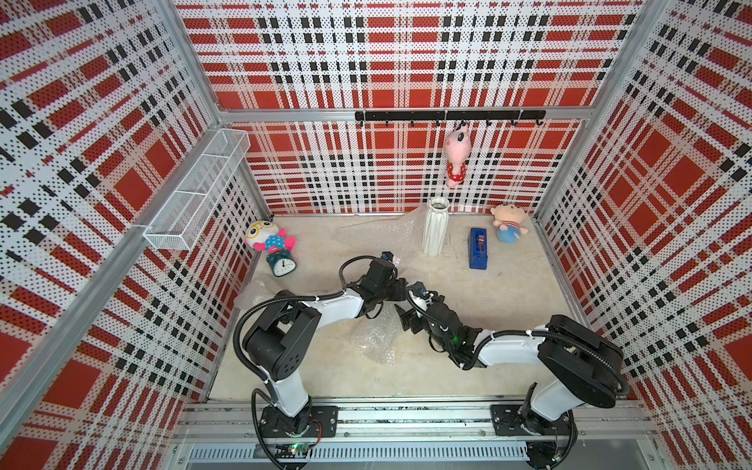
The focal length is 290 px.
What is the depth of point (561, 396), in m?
0.542
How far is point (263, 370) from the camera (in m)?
0.516
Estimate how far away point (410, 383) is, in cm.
81.6
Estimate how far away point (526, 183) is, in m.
1.162
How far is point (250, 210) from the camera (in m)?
1.153
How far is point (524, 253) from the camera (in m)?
1.104
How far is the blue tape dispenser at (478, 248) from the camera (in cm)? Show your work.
Actual size ≈ 15.2 cm
Edge pixels: (478, 228), (478, 268)
Size in the image = 268 - 228 = 40 px
Depth = focal length * actual size / size in the image = 290 * 15.2 / 40 = 110.2 cm
